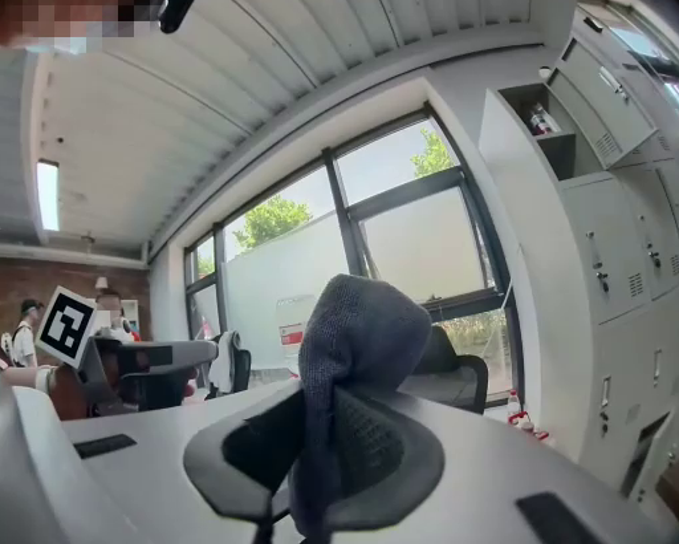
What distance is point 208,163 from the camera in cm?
185.3

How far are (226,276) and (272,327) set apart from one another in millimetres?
990

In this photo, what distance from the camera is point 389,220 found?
5.219 feet

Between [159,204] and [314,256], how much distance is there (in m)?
2.419

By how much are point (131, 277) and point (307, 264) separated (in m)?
3.485

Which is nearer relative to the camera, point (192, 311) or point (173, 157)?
point (173, 157)

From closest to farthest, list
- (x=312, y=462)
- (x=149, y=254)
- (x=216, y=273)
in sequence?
(x=312, y=462), (x=216, y=273), (x=149, y=254)

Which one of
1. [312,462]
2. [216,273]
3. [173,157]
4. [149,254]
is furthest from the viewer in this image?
[149,254]

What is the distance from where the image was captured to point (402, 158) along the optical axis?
5.144ft

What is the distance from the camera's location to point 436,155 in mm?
1452

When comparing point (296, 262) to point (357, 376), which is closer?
point (357, 376)

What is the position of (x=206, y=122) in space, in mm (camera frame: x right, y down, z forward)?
(-1206, -1428, 1401)

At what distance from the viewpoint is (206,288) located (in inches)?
96.99

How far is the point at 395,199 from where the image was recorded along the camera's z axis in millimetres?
1487

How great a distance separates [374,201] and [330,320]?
5.215 feet

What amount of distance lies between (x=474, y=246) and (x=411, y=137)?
1051 millimetres

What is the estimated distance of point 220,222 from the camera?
243.4cm

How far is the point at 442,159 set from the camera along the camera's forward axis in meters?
1.433

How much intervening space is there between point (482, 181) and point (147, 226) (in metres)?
4.156

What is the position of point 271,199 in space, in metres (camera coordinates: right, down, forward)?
(-0.759, -0.827, 2.123)

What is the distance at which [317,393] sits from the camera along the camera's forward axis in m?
0.091

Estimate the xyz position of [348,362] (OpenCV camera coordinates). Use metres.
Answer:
(0.005, 0.046, 0.095)

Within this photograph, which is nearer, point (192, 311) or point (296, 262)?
point (296, 262)
